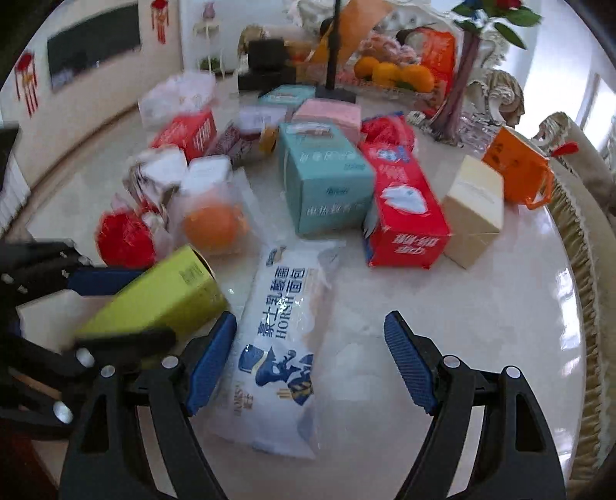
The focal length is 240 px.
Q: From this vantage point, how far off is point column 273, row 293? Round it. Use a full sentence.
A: Looking through the camera, point column 273, row 293 is about 11 cm away.
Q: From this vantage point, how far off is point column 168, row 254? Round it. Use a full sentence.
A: Looking through the camera, point column 168, row 254 is about 13 cm away.
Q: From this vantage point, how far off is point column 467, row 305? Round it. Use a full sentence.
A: Looking through the camera, point column 467, row 305 is about 13 cm away.
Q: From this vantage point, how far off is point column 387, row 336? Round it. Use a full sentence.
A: Looking through the camera, point column 387, row 336 is about 11 cm away.
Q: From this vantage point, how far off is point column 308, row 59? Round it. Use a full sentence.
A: Looking through the camera, point column 308, row 59 is about 43 cm away.
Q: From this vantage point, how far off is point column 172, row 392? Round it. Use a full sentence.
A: Looking through the camera, point column 172, row 392 is about 5 cm away.
